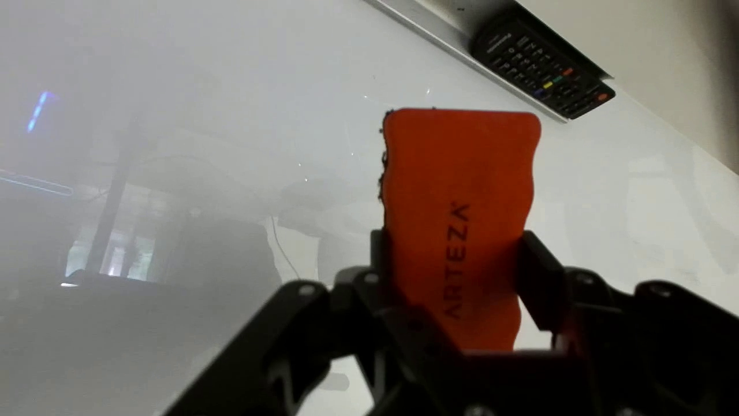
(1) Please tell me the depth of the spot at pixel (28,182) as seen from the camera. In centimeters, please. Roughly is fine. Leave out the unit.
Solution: 22
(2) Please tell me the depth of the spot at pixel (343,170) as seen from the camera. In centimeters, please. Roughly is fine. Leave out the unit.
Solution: 33
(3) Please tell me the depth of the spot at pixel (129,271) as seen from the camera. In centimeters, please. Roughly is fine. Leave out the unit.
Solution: 25
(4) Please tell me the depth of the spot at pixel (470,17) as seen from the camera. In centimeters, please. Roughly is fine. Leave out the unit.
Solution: 39
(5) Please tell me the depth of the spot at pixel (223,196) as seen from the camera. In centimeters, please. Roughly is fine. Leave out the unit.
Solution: 28
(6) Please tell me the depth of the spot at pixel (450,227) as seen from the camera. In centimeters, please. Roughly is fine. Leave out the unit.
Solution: 15
